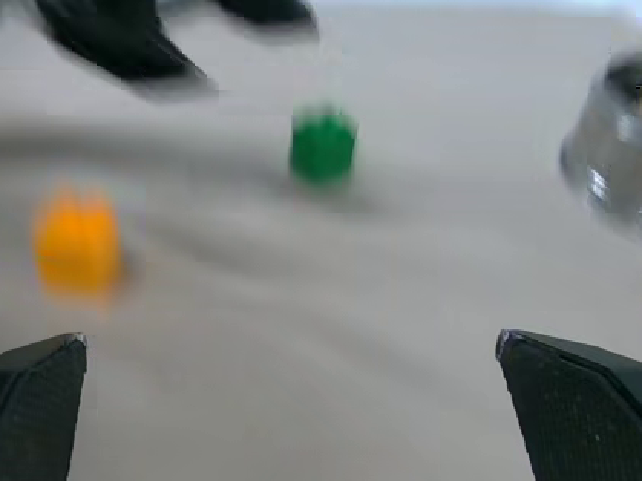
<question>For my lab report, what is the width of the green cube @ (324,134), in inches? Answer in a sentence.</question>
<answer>Side to side, the width of the green cube @ (324,134) is about 1.6 inches.</answer>
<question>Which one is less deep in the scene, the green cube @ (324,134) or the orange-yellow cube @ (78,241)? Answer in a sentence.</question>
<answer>Checking the green cube @ (324,134) against the orange-yellow cube @ (78,241), the one with less depth is the orange-yellow cube.</answer>
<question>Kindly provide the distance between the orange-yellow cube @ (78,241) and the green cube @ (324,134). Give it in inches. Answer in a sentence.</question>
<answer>Taking depth into account, the orange-yellow cube @ (78,241) and the green cube @ (324,134) are 6.8 inches apart.</answer>
